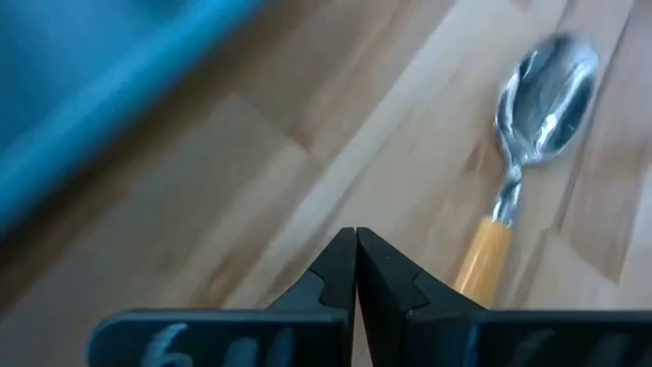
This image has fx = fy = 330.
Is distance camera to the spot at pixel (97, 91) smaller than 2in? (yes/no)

no

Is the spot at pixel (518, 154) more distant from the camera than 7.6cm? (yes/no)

yes

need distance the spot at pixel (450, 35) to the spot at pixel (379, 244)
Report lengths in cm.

12.2cm

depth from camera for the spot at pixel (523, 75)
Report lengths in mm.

About 152mm.

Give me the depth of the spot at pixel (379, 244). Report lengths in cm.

Maybe 9.1cm.

